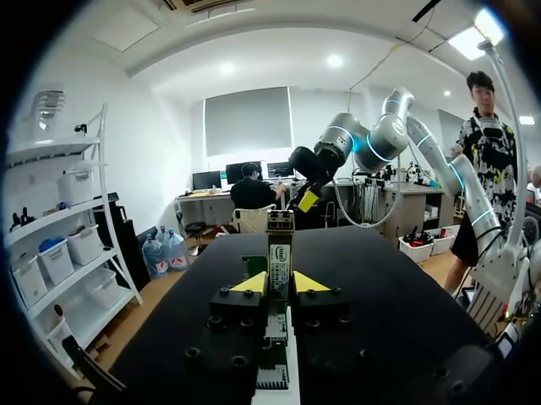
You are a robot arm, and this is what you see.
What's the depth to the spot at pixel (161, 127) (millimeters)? Depth: 2097 mm.
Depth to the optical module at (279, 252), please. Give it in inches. 4.9 in or so.
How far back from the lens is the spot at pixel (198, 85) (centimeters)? 241.8 cm, roughly.
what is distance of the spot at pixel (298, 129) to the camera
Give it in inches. Roughly 112.5 in.
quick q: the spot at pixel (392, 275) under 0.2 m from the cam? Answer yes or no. No
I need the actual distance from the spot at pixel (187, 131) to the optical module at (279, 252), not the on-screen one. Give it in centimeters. Looks like 352.8 cm.
